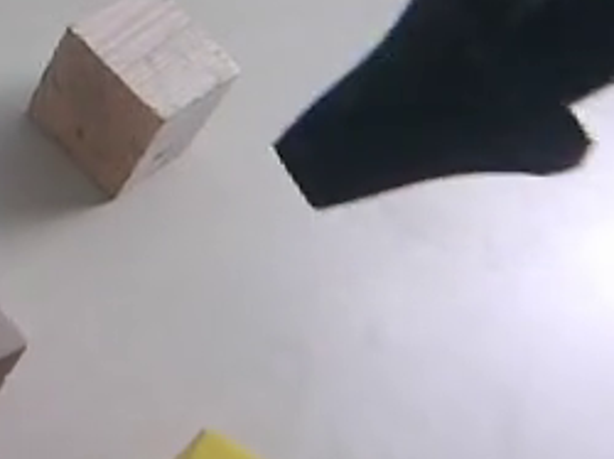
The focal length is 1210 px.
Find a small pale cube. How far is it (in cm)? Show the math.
Location: (136, 74)
Edges: (66, 149), (193, 22)
Span in the image = √((193 − 66)² + (149 − 22)²) = 180 px
Real span ≈ 6.7 cm
Distance = focal length × real span ÷ span in the image = 1210 × 6.7 ÷ 180 = 45.0 cm
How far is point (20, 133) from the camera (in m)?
0.454
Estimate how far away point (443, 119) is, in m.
0.282
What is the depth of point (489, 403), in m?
0.471
